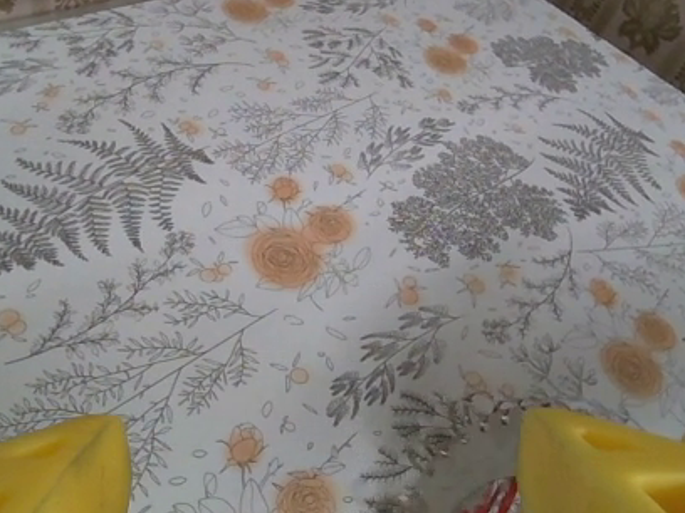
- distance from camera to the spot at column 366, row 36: 571 millimetres
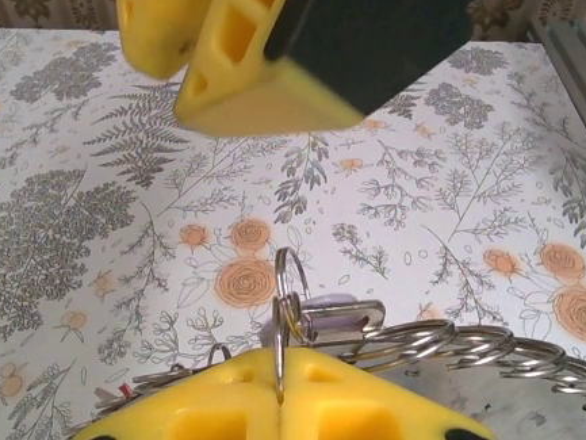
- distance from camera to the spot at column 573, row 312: 318 millimetres
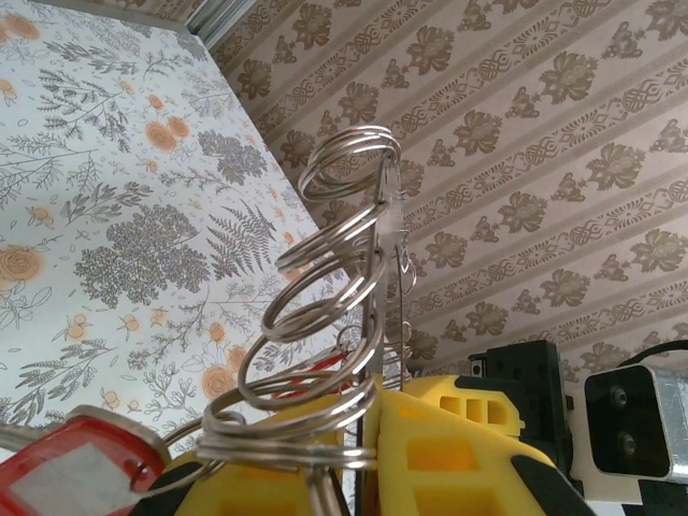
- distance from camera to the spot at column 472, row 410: 199 millimetres
